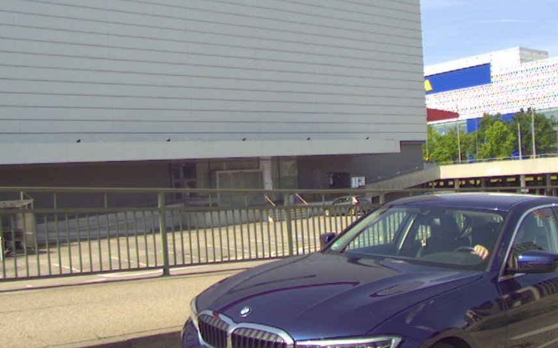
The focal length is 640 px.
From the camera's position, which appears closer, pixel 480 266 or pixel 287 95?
pixel 480 266

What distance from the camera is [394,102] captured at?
2545 inches

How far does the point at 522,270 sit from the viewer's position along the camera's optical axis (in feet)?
14.1

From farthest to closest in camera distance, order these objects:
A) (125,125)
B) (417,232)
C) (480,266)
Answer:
(125,125) → (417,232) → (480,266)

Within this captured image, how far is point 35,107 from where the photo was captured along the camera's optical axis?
136ft

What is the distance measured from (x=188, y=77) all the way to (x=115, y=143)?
37.4 feet

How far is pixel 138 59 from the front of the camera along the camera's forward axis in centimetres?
4657

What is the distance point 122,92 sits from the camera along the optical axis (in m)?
45.7

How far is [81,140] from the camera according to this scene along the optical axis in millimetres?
43498

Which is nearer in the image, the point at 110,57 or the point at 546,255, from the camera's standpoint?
the point at 546,255

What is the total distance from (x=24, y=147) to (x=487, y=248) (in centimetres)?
3527

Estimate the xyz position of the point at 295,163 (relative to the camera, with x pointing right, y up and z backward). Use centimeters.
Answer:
(139, 81, -5668)

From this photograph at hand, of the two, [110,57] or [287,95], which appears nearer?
[110,57]

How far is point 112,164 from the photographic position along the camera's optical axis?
45608 millimetres

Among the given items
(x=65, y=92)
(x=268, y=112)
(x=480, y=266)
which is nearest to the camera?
(x=480, y=266)

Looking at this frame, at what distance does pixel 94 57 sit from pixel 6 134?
8.23 metres

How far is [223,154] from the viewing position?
148 ft

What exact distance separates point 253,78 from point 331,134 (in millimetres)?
9581

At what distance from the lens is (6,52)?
40.5 meters

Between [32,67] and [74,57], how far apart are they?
9.95 feet

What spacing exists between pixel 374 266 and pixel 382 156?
60575 millimetres

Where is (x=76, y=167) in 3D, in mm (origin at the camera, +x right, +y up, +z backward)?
(-14069, 404, -43862)

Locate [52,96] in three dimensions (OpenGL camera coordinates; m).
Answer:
(-15.21, 5.05, -42.36)
